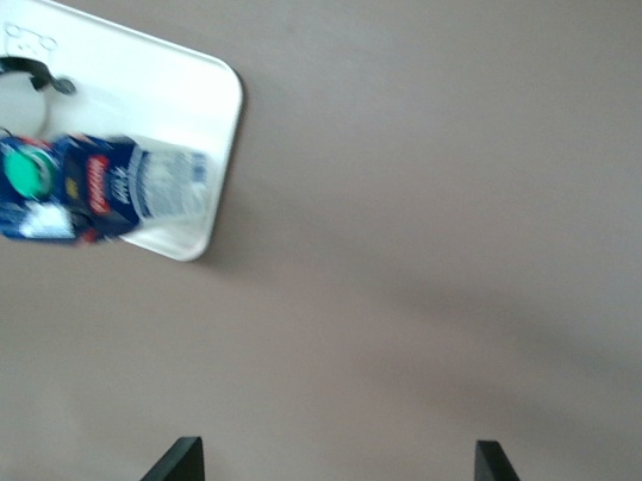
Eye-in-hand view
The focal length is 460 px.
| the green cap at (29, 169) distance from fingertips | 31 cm |
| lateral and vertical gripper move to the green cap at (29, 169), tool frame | 23 cm to the left; 12 cm up |
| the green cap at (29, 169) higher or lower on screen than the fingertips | higher |
